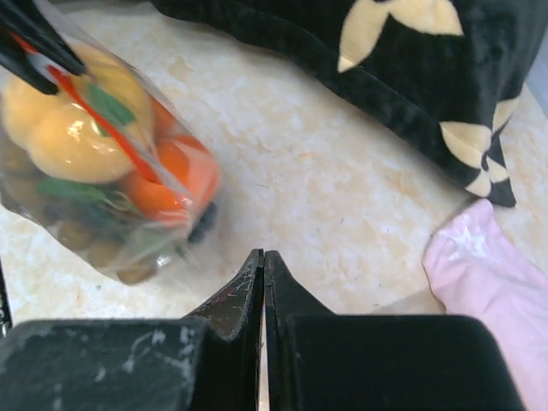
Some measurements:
<question>Depth of the spot at 142,244 from the viewer?</question>
<answer>Estimated at 24.5 cm.</answer>
<question>So how far away from us is the spot at 477,36 in this picture?</question>
<answer>Maybe 31.6 cm.</answer>
<question>Tell me which of the spot at 349,132 and the spot at 26,312 is more distant from the lens.</question>
<answer>The spot at 349,132, it's more distant.</answer>
<question>Tell me how far into the scene the spot at 481,139 sits, measured from the camera.</question>
<answer>It's roughly 34.9 cm from the lens.</answer>
<question>How far is the spot at 379,36 from me, looking through this camera?</question>
<answer>It's about 33.9 cm away.</answer>
